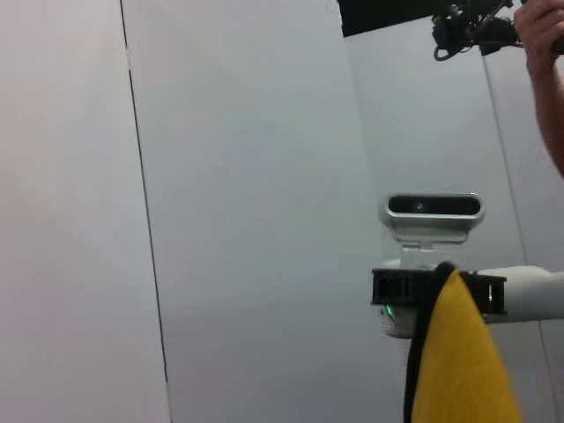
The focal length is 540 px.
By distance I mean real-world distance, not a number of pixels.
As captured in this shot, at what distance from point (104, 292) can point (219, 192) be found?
0.26 meters

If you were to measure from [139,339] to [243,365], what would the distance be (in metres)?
0.17

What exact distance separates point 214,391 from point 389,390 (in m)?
0.28

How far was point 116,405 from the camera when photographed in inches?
29.07

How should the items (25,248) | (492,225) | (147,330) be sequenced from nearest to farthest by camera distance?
(25,248) < (147,330) < (492,225)

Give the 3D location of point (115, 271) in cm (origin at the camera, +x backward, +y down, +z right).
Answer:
(-78.2, 8.4, -23.4)

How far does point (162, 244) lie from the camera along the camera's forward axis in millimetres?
893

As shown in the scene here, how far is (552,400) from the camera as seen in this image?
1.07 m

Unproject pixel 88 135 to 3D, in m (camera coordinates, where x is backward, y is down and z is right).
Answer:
(-0.776, -0.113, -0.269)

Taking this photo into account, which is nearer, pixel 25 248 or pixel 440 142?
pixel 25 248

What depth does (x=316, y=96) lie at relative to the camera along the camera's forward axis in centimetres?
91.1

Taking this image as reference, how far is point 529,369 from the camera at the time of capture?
1.08 metres

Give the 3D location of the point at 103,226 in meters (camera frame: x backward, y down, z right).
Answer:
(-0.772, 0.019, -0.247)

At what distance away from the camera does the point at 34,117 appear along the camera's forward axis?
0.67 meters

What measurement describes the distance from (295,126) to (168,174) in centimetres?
22.9

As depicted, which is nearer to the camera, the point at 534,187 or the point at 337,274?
the point at 337,274

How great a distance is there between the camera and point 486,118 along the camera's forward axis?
122.0 centimetres

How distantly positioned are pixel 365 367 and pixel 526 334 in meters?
0.43

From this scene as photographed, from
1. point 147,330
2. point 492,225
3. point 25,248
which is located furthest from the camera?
point 492,225

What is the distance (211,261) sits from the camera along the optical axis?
0.89 m

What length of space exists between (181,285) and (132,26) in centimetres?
46.3

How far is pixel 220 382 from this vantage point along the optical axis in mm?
868

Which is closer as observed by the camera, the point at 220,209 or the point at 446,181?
the point at 220,209
